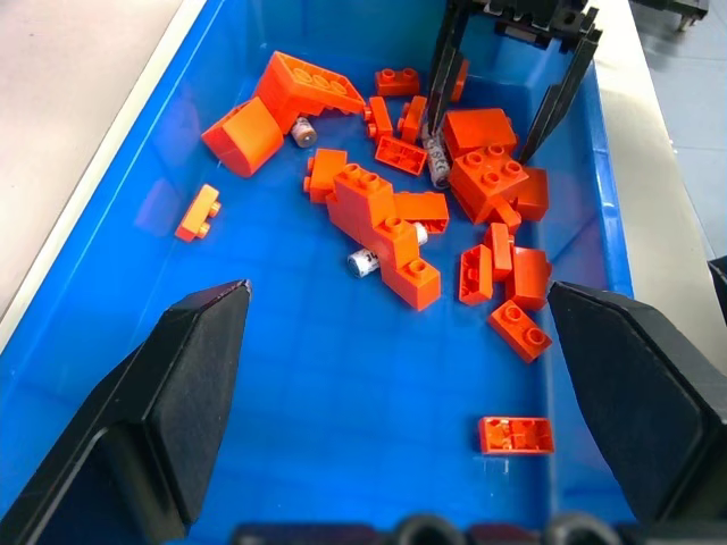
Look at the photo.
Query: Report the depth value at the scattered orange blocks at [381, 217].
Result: 210 millimeters
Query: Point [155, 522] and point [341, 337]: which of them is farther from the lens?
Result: Point [341, 337]
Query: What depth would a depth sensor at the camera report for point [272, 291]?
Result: 226 millimeters
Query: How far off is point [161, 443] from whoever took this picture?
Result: 61 millimeters
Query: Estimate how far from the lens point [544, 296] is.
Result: 221 millimeters
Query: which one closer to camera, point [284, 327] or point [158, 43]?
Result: Point [284, 327]
